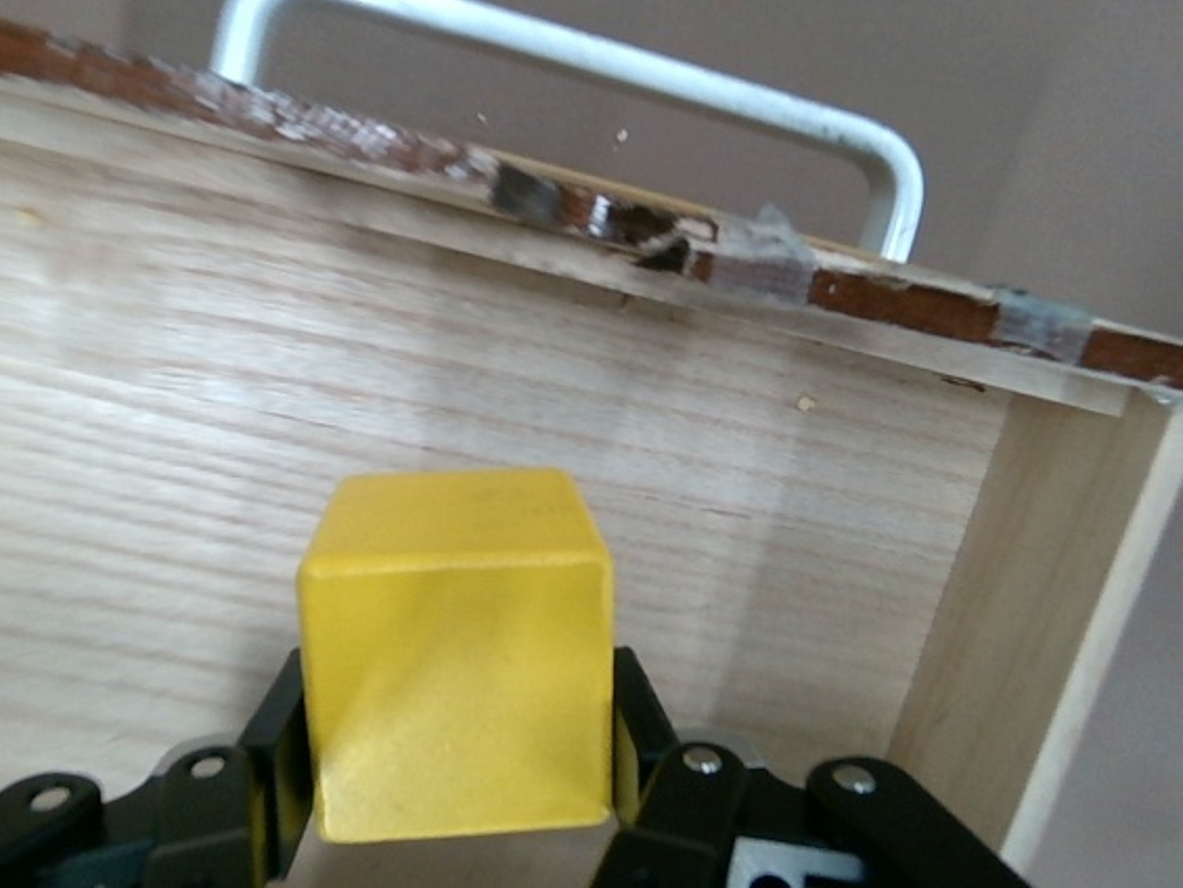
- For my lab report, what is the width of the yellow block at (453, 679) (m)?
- In reality, the yellow block at (453, 679) is 0.047 m wide.
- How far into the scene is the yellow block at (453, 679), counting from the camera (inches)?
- The yellow block at (453, 679) has a depth from the camera of 4.9 in.
